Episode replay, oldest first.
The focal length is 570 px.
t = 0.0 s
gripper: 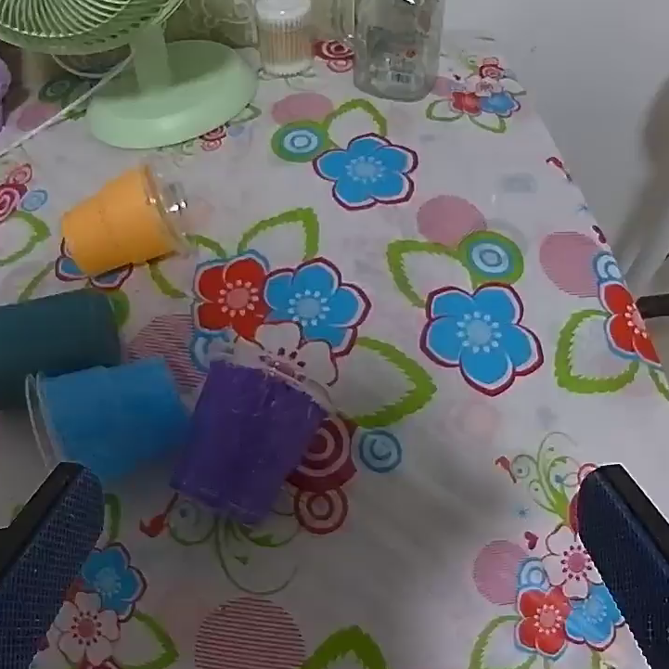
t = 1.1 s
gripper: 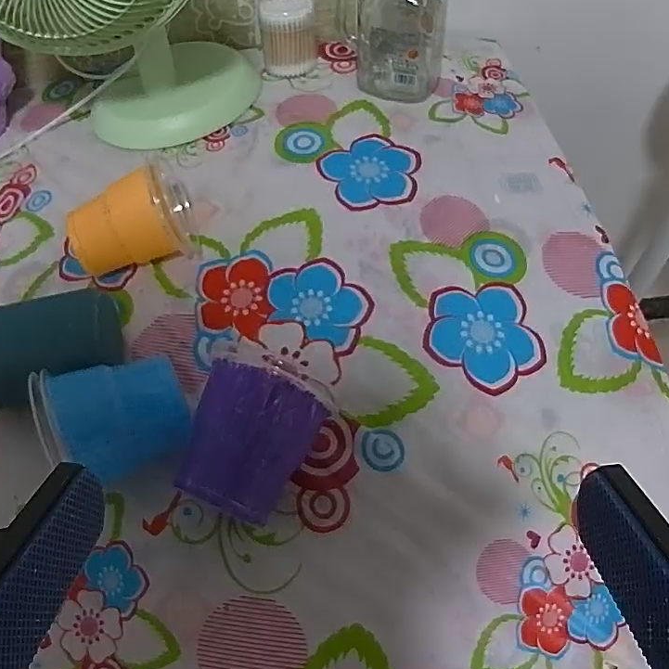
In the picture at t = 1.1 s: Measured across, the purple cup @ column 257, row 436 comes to 61 mm.
